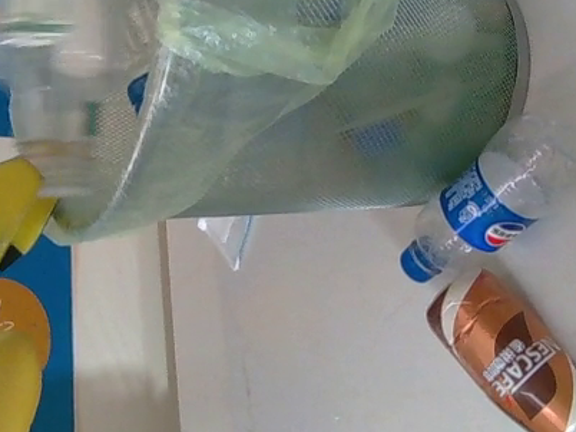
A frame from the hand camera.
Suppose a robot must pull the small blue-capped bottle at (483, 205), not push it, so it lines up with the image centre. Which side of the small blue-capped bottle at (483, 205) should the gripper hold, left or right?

left

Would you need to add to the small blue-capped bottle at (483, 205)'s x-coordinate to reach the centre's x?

no

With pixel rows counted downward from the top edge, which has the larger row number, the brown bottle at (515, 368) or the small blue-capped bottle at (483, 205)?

the brown bottle

